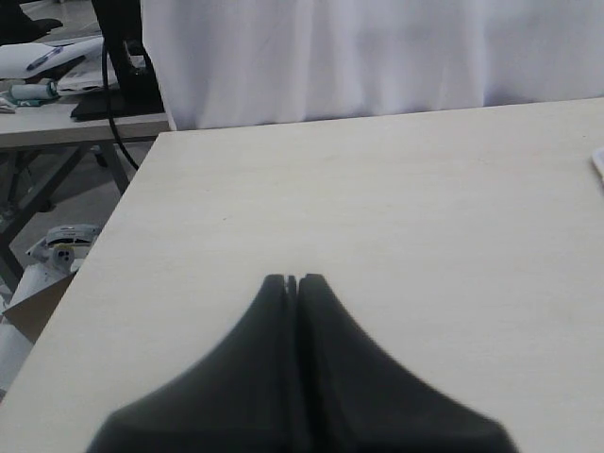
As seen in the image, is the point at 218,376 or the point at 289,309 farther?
the point at 289,309

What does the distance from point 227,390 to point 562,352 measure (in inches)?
12.93

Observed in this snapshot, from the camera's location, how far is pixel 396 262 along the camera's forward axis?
1.351 feet

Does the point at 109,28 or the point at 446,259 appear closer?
the point at 446,259

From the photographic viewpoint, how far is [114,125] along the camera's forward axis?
0.758 m

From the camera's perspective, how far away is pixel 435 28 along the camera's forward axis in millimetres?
617

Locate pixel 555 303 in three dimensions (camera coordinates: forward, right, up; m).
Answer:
(0.358, 0.194, -0.075)

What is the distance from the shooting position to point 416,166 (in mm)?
550

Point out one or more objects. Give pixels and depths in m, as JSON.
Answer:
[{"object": "tray", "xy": [599, 163], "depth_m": 0.514}]

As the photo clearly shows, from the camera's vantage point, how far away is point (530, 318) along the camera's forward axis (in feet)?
1.142

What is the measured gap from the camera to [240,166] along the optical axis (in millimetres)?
590

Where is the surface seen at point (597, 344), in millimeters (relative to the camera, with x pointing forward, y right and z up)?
(324, 205, -96)

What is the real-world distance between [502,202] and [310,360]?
17.38 inches

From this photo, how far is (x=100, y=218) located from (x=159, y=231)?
4.991ft

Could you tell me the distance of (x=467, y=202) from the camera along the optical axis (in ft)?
1.571

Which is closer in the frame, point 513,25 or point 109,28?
point 513,25

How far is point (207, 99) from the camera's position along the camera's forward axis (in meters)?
0.676

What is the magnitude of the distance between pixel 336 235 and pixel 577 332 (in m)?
0.209
